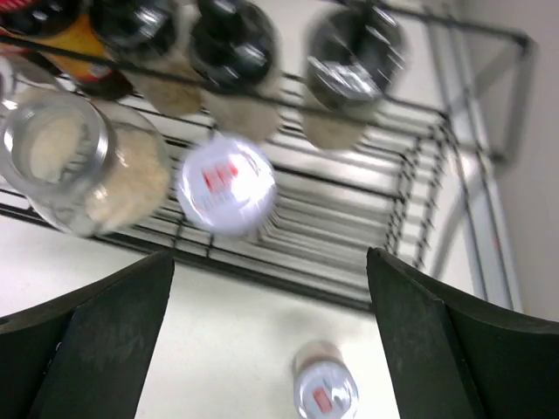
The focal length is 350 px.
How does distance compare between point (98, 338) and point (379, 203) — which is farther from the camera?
point (379, 203)

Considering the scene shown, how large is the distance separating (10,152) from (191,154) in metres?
0.109

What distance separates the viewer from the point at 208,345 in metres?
0.422

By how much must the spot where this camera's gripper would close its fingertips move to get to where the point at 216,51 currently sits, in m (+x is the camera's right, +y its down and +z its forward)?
(-0.032, -0.112, 0.049)

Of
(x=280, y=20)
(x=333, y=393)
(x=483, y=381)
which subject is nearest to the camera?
(x=483, y=381)

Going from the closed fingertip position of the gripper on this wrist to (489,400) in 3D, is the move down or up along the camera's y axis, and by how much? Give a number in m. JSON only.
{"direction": "down", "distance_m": 0.017}

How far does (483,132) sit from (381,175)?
0.549 feet

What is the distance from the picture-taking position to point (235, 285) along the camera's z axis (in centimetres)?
43.2

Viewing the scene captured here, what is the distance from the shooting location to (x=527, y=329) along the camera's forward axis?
0.203 feet

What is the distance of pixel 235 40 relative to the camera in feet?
0.647

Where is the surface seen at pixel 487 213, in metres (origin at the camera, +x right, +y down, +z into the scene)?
(0.271, 0.002, 0.449)

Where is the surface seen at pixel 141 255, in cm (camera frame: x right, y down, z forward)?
(-17.8, 5.5, 43.9)

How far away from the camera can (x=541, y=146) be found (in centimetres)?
40.8

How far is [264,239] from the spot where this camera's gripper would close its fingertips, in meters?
0.289

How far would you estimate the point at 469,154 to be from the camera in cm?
46.5

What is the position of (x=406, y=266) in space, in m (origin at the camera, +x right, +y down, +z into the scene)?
(0.043, 0.019, 0.117)

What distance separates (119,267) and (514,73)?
565mm

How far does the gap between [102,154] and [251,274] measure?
262 mm

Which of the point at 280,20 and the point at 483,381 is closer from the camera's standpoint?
the point at 483,381

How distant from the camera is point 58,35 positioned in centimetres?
22.6

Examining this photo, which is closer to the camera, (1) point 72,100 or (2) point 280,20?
(1) point 72,100

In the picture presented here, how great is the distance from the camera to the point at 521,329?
61 mm

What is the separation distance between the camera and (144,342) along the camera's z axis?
0.119m

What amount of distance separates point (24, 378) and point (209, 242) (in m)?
0.376

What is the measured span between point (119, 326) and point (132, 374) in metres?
0.019

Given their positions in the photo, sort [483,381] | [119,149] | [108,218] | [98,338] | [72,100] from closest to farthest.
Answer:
[483,381] → [98,338] → [72,100] → [119,149] → [108,218]

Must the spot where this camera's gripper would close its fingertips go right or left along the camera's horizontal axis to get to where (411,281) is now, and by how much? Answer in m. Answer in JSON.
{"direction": "right", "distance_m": 0.044}
